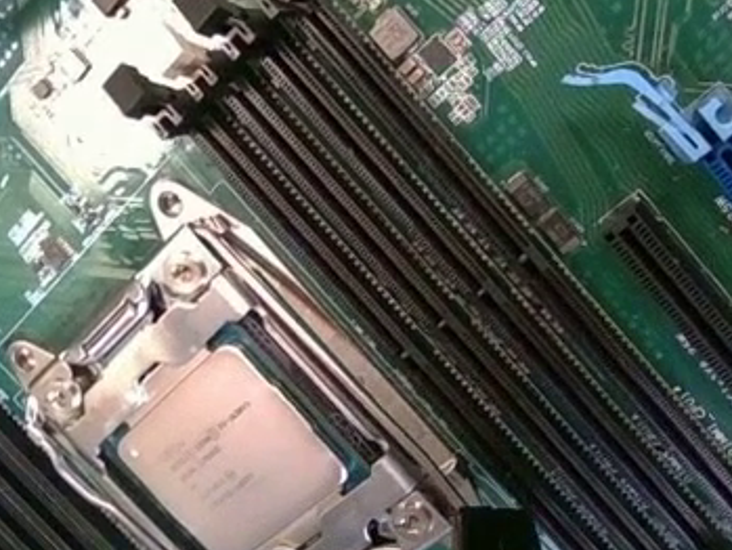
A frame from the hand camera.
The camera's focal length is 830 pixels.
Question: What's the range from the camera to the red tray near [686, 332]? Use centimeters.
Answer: not in this picture

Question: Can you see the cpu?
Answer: yes

